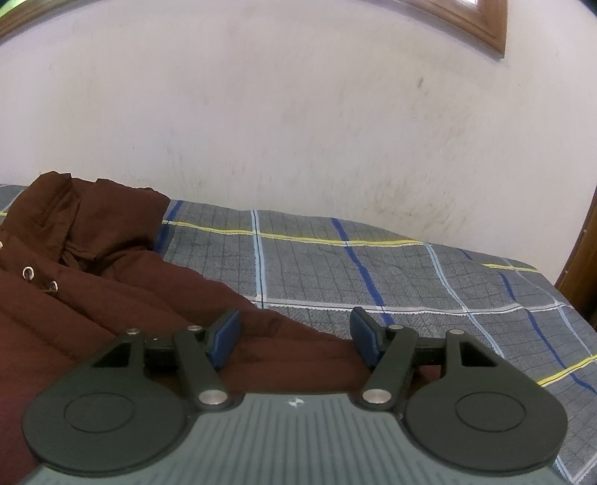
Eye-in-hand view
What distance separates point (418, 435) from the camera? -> 44 millimetres
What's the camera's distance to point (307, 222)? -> 357 millimetres
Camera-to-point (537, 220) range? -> 429 millimetres
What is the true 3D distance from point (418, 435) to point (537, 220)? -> 622 millimetres
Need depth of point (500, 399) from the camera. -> 48 millimetres
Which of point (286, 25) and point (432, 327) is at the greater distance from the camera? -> point (286, 25)
